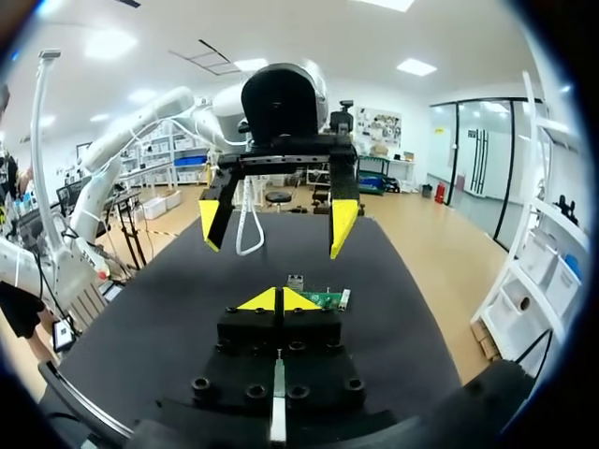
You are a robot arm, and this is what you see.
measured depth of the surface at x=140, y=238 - 199.9 cm
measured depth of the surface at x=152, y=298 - 32.1 cm
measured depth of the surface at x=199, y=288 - 37.2 cm
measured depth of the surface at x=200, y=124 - 44.3 cm
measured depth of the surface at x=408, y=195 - 355.5 cm
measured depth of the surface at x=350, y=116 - 217.1 cm
